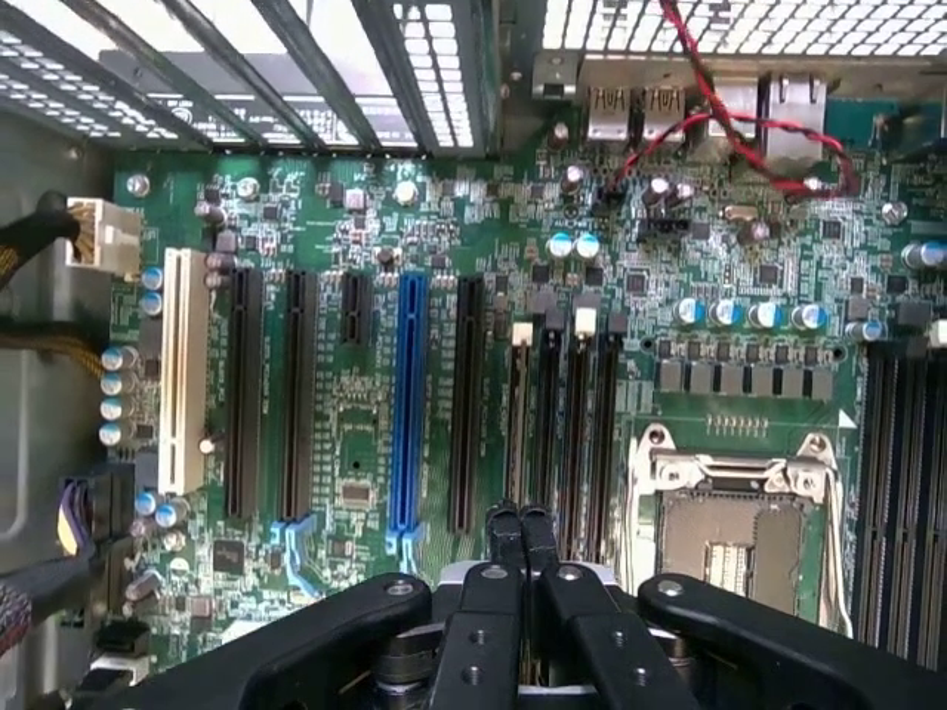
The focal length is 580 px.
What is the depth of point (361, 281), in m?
0.199
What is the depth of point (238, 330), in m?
0.204
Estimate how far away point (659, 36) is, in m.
0.158
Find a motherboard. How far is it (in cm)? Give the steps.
Position in the image: (366, 348)
Edges: (102, 405), (864, 365)
Size in pixels = √((864 − 102)² + (405 − 365)²) = 763 px
Physical size ≈ 27.0 cm
Distance from the camera = focal length × physical size / size in pixels = 580 × 27.0 / 763 = 20.5 cm
